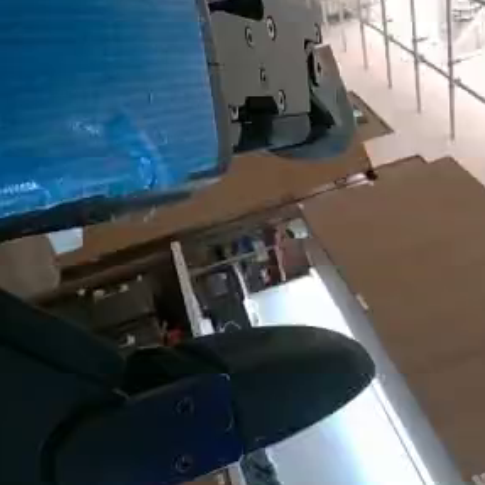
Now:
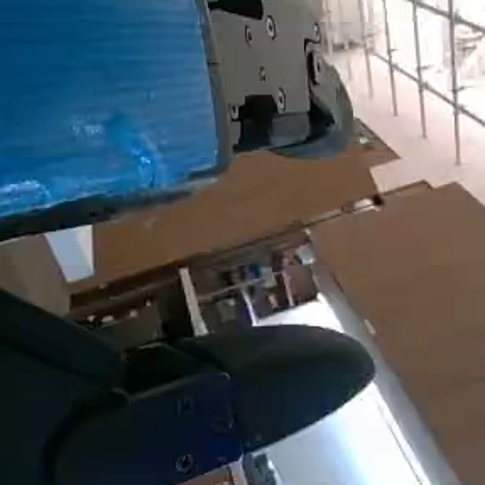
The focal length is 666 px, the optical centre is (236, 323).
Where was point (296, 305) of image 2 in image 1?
[289, 279]
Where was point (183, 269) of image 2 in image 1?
[174, 243]
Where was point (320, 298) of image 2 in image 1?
[312, 272]
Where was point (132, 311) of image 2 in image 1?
[123, 285]
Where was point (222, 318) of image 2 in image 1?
[213, 292]
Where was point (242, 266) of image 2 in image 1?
[234, 240]
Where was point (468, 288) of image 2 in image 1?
[461, 263]
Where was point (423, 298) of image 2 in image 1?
[415, 273]
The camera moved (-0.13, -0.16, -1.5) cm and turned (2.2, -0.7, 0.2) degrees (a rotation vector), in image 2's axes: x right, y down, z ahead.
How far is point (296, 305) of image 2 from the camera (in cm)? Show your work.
Same point in image 1: (289, 279)
Lens distortion: small
With the camera's turn undone = (289, 279) rotated by (-2.2, 0.7, -0.2) degrees = (297, 304)
Shift in x = 297 - 296 = 1 px, too small to triangulate
Depth by eye ~ 339.3 cm
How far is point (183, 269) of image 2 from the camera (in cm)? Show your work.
Same point in image 1: (174, 243)
Lens distortion: small
With the camera's turn undone = (174, 243) rotated by (-2.2, 0.7, -0.2) degrees = (182, 269)
Shift in x = 182 - 183 = -1 px, too small to triangulate
Depth by eye ~ 350.7 cm
